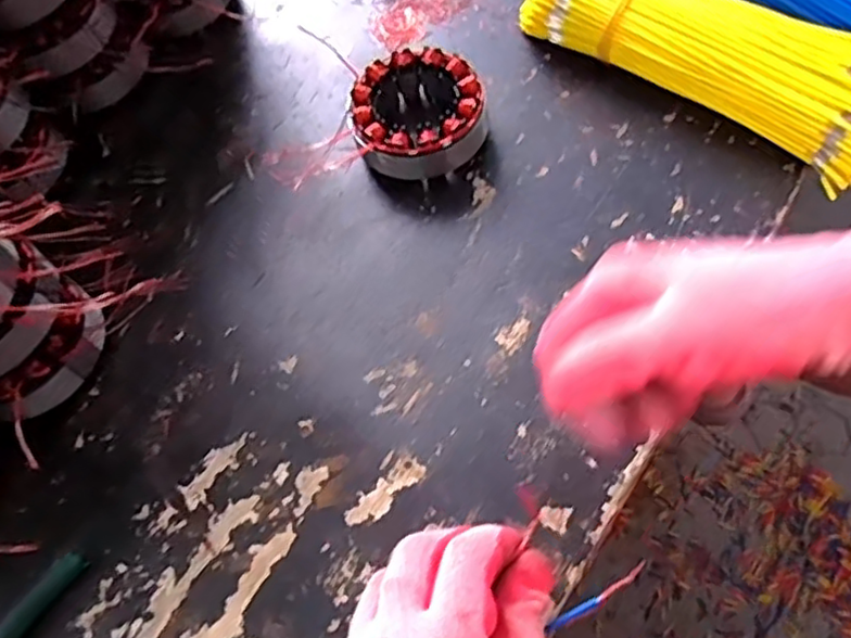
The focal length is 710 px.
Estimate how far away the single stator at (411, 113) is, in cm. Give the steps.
Opposite edges: (349, 113), (488, 114)
True span ≈ 9.0 cm
Span in the image = √((488 - 349)² + (114 - 113)²) = 139 px
Distance from the camera = focal length × true span / span in the image = 710 × 9.0 / 139 = 46.0 cm
